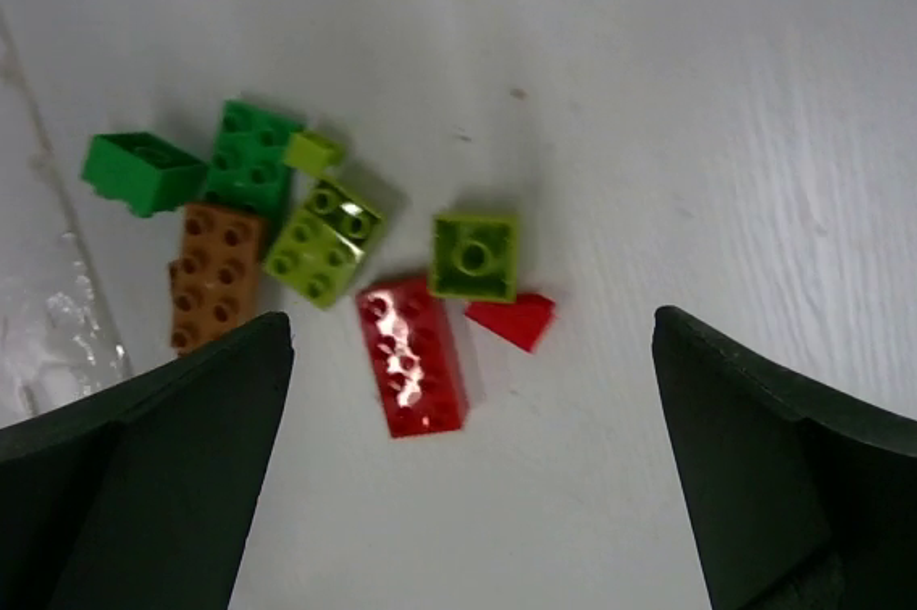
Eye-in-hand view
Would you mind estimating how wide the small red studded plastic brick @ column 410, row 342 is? A gripper closing on the small red studded plastic brick @ column 410, row 342 needs an opening of about 3.4 cm.
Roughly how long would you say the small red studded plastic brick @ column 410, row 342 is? The estimated length of the small red studded plastic brick @ column 410, row 342 is 6.3 cm.
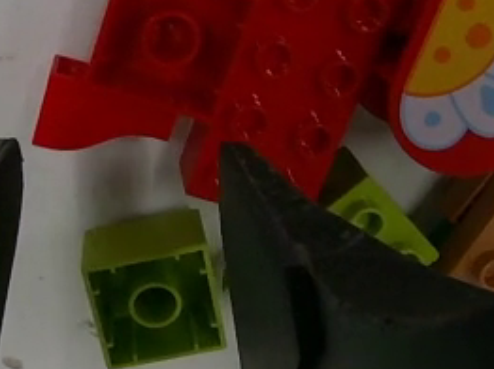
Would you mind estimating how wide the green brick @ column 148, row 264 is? A gripper closing on the green brick @ column 148, row 264 needs an opening of about 3.1 cm.
